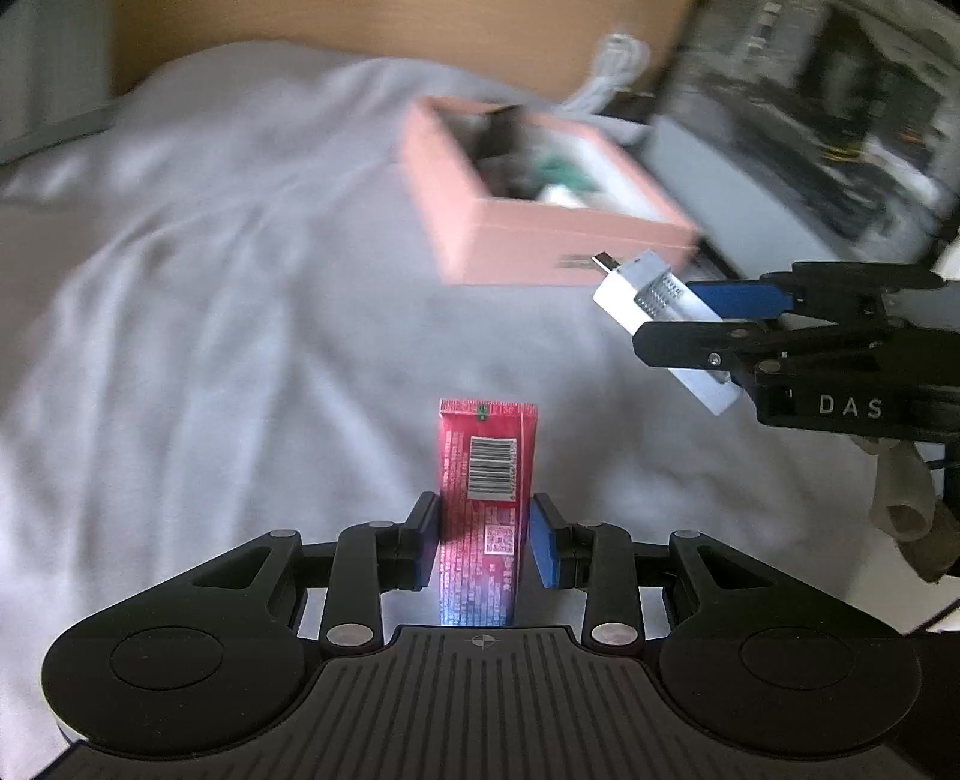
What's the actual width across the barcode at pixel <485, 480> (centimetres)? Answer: A gripper closing on the barcode at pixel <485, 480> needs an opening of about 1.5 cm.
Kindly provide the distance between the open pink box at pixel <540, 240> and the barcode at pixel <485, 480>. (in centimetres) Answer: The distance from the open pink box at pixel <540, 240> to the barcode at pixel <485, 480> is 18.0 cm.
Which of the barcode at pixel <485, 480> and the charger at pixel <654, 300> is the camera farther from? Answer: Of the two, the barcode at pixel <485, 480> and the charger at pixel <654, 300>, the farther is the charger.
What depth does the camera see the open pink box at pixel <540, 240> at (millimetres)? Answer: The open pink box at pixel <540, 240> appears at a camera distance of 264 mm.
